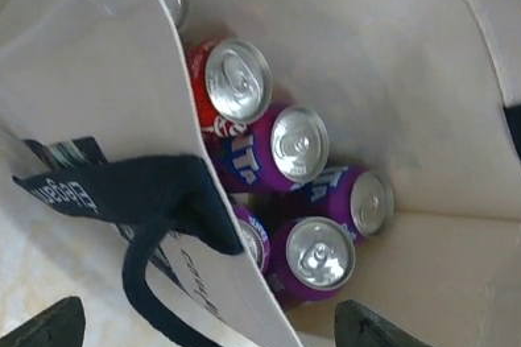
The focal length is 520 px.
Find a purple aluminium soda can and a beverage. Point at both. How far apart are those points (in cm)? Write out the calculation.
Purple aluminium soda can: pixel (351, 194), depth: about 40.0 cm
Beverage: pixel (228, 69), depth: about 33.0 cm
Gap in the image plane: about 12.2 cm
Depth gap = 40.0 - 33.0 = 7.0 cm
Total distance = sqrt(gap in the image plane^2 + depth gap^2) = sqrt(12.2^2 + 7.0^2) = 14.1 cm
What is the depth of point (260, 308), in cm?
20.5
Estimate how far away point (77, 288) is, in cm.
40.5
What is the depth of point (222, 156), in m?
0.388
